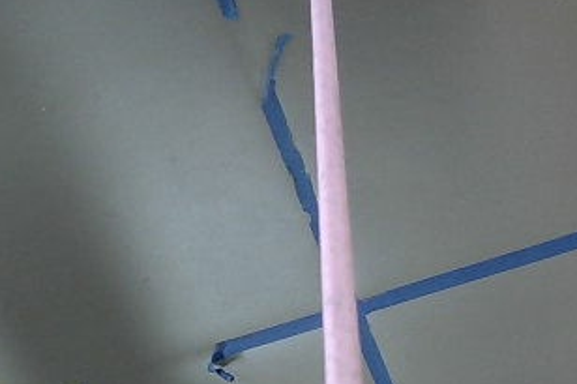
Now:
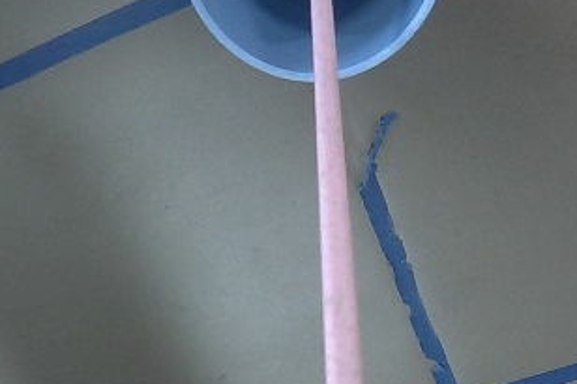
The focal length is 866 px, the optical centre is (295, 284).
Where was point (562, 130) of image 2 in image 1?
[435, 51]
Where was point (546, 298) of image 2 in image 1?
[428, 207]
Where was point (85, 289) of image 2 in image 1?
[22, 195]
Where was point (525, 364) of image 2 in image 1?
[413, 269]
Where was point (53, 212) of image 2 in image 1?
out of view
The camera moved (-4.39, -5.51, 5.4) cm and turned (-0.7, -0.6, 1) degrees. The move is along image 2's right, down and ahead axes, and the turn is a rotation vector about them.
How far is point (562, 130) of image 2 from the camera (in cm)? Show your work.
In image 1: (435, 51)
Lens distortion: small
Corrected for the turn = (435, 51) rotated by (0.7, 0.6, -1) degrees = (441, 37)
Parallax in x = 441 − 562 = -121 px
Pixels from centre = 441 − 295 = 146 px
Depth = (focal length × move right − pixels from centre × move ahead) / parallax = (866 × (-4.39) − 146 × 5.4) / (-121) = (-3801.74 − 788.4) / (-121) = -4590.14 / (-121) = 37.9 cm
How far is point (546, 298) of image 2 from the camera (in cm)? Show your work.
In image 1: (428, 207)
Lens distortion: small
Corrected for the turn = (428, 207) rotated by (0.7, 0.6, -1) degrees = (436, 194)
Parallax in x = 436 − 546 = -110 px
Pixels from centre = 436 − 295 = 141 px
Depth = (focal length × move right − pixels from centre × move ahead) / parallax = (866 × (-4.39) − 141 × 5.4) / (-110) = (-3801.74 − 761.4) / (-110) = -4563.14 / (-110) = 41.5 cm
